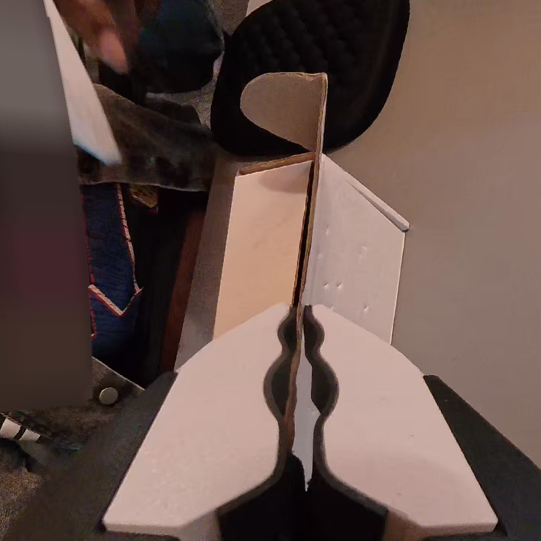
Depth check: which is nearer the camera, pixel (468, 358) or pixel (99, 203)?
Pixel (468, 358).
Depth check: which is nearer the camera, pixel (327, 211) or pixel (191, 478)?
Pixel (191, 478).
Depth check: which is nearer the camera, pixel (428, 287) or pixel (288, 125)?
Pixel (288, 125).
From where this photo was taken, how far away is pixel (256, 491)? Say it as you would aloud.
Six centimetres.
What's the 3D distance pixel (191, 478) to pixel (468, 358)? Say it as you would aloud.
Twenty centimetres.
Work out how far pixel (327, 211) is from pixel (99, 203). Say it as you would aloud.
Twenty-seven centimetres.
